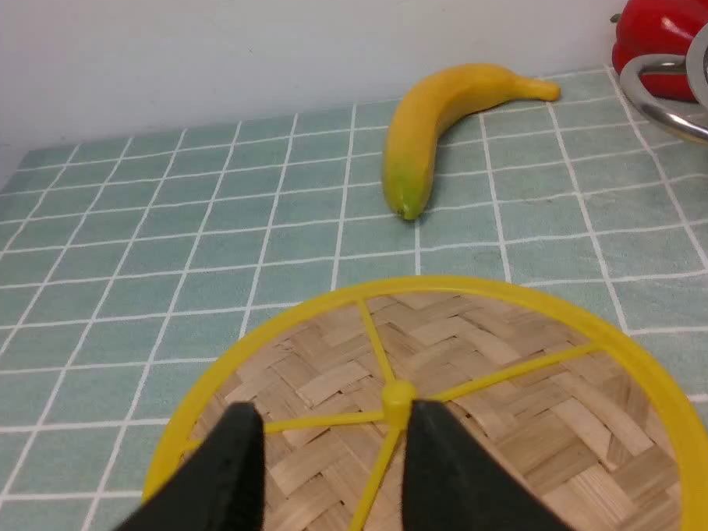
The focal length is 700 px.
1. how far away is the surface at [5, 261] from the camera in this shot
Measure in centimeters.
47.3 cm.
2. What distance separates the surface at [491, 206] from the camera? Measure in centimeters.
42.8 cm.
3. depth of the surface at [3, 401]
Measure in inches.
14.4 in.
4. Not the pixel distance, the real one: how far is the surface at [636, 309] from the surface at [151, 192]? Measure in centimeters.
33.9 cm.
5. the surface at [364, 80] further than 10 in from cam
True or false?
True.
